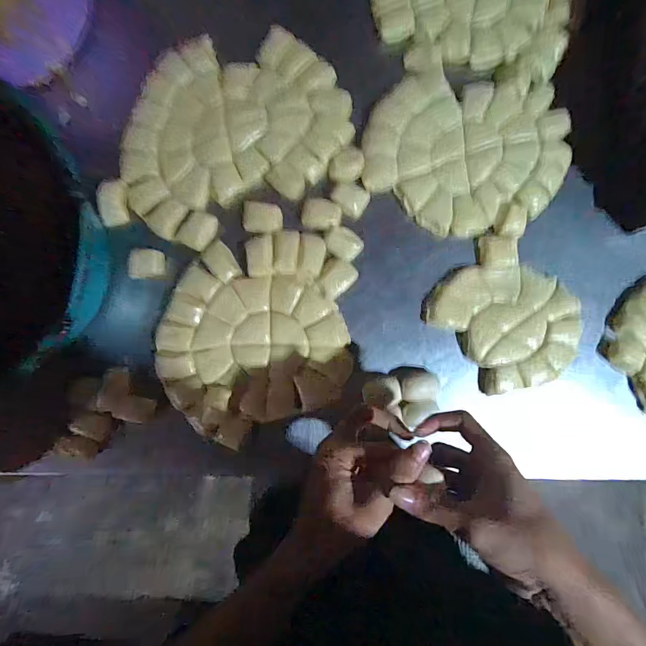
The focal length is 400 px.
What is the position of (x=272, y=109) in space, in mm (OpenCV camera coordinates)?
(-57, -241, 449)

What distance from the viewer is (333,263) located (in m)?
0.456

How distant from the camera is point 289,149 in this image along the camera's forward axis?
1.483 ft

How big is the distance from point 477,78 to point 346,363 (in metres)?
0.365

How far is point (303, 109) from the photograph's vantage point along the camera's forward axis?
1.480 feet

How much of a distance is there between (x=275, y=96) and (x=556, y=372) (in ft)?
1.474

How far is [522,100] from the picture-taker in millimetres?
456

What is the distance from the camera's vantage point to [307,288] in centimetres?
45.0

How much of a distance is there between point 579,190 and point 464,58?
0.676ft

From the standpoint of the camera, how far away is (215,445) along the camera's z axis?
462 millimetres

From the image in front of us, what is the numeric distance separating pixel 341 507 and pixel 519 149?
1.404ft

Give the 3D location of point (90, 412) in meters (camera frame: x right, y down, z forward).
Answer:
(-0.254, 0.098, 0.434)

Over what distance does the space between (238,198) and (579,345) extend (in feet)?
1.434

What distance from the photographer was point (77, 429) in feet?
1.444

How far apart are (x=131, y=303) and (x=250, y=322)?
0.456 ft

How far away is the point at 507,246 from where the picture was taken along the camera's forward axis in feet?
1.514

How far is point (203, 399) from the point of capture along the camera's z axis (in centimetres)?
44.0

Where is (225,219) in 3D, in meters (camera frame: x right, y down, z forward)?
(-0.111, -0.118, 0.452)
